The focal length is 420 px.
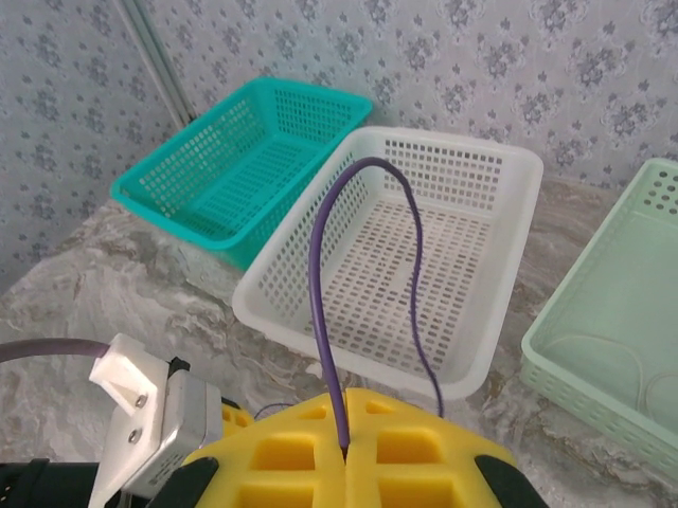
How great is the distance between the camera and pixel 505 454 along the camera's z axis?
0.064m

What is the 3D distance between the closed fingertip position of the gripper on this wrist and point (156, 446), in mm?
116

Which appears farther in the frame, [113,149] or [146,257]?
[113,149]

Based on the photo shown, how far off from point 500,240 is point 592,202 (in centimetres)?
18.4

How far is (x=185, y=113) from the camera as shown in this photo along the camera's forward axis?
926 mm

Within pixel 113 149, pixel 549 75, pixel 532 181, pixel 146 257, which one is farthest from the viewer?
pixel 113 149

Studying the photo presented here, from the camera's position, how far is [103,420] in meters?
0.483

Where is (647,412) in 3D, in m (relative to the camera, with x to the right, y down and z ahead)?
(0.299, 0.154, 0.399)

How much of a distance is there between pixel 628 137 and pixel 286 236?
1.569 feet

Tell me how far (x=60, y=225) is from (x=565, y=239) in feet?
2.789

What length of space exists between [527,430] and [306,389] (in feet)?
0.767

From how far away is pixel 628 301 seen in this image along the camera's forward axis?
1.561ft

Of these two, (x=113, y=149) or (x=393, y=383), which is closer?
(x=393, y=383)

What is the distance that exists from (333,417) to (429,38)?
613 millimetres

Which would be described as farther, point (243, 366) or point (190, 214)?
point (190, 214)

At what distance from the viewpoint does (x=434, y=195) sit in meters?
0.607

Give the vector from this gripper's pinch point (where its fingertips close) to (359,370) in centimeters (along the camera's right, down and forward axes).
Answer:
(1.6, 6.8, 27.2)

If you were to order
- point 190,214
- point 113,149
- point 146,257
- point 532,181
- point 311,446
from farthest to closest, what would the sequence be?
point 113,149 → point 190,214 → point 146,257 → point 532,181 → point 311,446

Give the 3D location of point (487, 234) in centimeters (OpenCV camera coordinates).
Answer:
(20.2, -2.8, 56.6)

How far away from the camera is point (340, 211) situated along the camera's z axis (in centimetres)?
58.0

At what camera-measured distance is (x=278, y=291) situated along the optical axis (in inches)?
19.19

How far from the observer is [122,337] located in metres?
0.198

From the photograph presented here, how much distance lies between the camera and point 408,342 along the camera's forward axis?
18.97 inches

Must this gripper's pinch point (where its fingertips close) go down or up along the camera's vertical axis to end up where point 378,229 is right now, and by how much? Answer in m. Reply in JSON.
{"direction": "up", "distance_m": 0.072}

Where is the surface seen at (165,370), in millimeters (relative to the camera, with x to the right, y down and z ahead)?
(-84, 56, 197)

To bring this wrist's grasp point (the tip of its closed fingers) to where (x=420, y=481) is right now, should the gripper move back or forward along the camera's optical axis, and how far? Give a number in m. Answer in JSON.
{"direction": "back", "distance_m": 0.035}

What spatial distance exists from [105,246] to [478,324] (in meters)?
0.594
